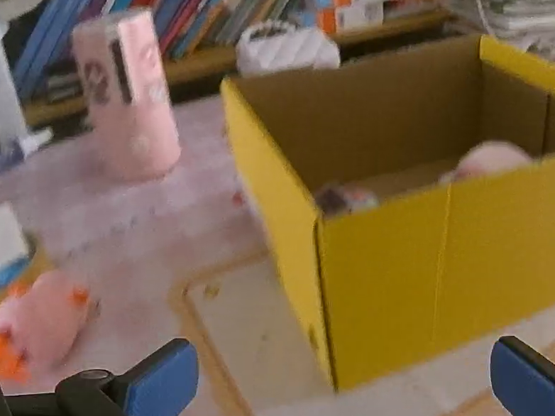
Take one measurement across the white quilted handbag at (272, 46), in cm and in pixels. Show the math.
Real span ≈ 13.3 cm
Endpoints: (235, 51), (333, 40)
Apparent span = √((333 − 235)² + (51 − 40)²) = 99 px
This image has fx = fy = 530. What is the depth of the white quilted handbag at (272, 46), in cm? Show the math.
Distance = focal length × real span ÷ apparent span = 530 × 13.3 ÷ 99 = 71.2 cm
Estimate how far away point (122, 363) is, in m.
0.310
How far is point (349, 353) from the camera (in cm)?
27.0
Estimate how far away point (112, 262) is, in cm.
39.9
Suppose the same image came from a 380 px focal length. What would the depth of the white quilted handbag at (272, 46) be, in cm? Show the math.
Distance = focal length × real span ÷ apparent span = 380 × 13.3 ÷ 99 = 51.1 cm
